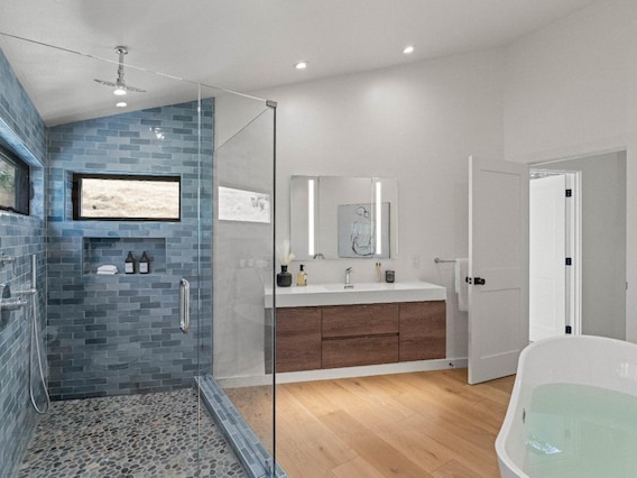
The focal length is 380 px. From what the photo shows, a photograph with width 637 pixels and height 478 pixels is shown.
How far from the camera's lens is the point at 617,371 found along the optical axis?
2.25 metres

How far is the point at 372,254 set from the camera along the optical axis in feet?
12.0

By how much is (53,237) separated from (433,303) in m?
2.91

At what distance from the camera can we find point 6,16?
5.68 ft

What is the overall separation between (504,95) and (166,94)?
325 centimetres

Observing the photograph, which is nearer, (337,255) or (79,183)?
(79,183)

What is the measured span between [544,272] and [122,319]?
4.18 metres

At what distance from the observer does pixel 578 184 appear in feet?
12.6

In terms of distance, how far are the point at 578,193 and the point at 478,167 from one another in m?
1.45

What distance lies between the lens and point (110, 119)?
223 centimetres

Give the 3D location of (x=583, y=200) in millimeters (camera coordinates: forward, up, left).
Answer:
(3845, 401, -2747)

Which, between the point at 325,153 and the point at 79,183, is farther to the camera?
the point at 325,153

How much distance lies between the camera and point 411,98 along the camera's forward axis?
373 cm

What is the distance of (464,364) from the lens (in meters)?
3.64

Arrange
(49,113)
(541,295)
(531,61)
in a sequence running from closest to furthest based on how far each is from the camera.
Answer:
(49,113), (531,61), (541,295)

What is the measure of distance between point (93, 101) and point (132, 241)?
84cm

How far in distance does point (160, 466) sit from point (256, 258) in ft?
4.00

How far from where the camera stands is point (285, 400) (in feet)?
9.46

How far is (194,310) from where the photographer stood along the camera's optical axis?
8.32ft

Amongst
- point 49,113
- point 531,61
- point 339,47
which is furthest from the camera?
point 531,61

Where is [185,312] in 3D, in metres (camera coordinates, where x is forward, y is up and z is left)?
(2.46, -0.48, 0.86)

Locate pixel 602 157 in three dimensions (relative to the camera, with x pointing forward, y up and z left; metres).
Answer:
(3.85, 0.84, -2.95)

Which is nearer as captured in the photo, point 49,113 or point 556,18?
point 49,113
